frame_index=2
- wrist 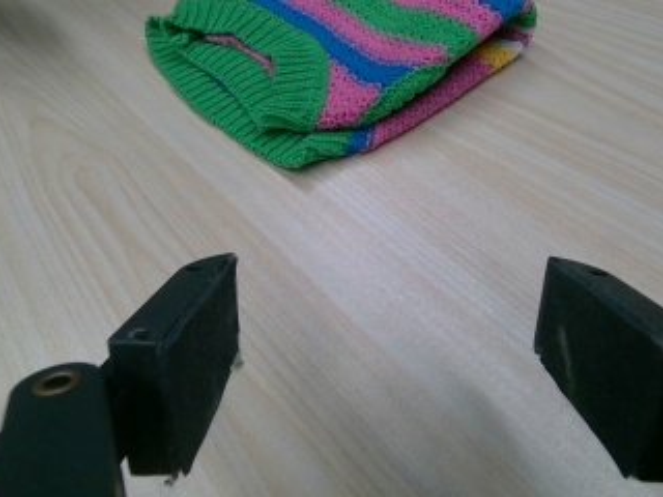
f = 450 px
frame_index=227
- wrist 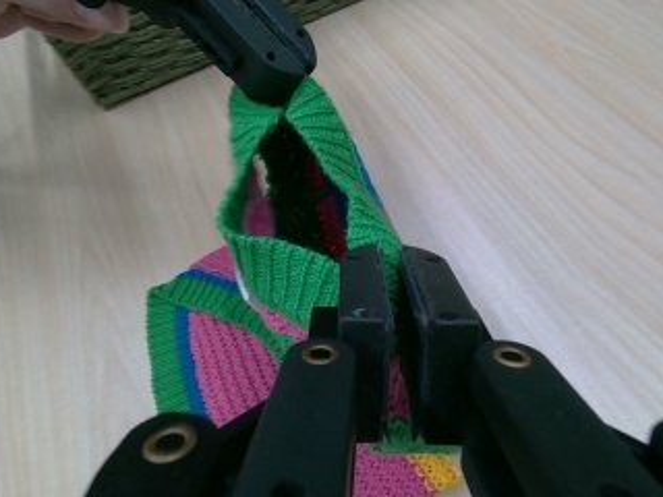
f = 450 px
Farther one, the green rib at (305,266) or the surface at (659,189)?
the surface at (659,189)
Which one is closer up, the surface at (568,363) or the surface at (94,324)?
the surface at (568,363)
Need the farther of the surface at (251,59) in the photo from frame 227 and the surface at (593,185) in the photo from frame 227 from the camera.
the surface at (593,185) in the photo from frame 227
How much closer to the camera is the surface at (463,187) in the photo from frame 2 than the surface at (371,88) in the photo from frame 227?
156mm
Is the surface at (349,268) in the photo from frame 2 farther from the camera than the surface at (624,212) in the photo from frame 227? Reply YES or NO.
NO
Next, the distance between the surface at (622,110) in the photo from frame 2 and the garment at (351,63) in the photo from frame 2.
~112mm
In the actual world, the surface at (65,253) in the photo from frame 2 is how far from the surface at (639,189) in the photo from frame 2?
~209mm
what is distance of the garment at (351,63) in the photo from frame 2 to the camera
~190mm
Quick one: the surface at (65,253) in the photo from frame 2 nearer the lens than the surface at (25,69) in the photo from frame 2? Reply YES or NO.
YES
